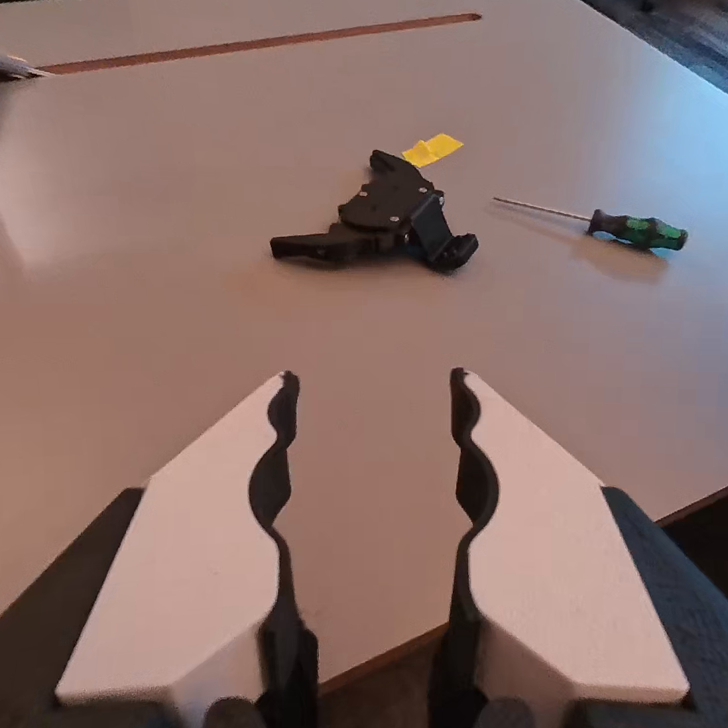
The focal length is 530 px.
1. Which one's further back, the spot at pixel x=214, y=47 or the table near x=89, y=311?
spot at pixel x=214, y=47
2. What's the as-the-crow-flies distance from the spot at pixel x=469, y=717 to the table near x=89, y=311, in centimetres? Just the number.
31.5
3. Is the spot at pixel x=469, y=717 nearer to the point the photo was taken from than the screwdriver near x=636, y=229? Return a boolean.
true
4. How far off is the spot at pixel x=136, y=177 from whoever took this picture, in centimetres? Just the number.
44.3
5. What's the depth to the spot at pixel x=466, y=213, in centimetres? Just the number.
43.0
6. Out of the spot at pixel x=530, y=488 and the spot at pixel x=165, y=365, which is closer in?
spot at pixel x=530, y=488
